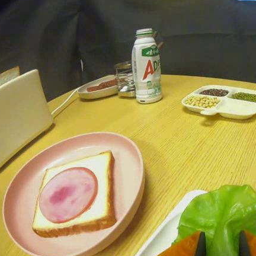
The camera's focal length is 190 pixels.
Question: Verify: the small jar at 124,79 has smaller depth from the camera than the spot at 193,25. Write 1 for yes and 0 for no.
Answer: 1

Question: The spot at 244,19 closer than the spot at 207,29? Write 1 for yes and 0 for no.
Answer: 1

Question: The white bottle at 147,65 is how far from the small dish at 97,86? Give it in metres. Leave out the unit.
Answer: 0.296

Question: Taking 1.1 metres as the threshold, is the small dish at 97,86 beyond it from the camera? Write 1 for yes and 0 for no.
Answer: 0

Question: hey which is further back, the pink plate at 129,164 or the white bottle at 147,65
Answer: white bottle

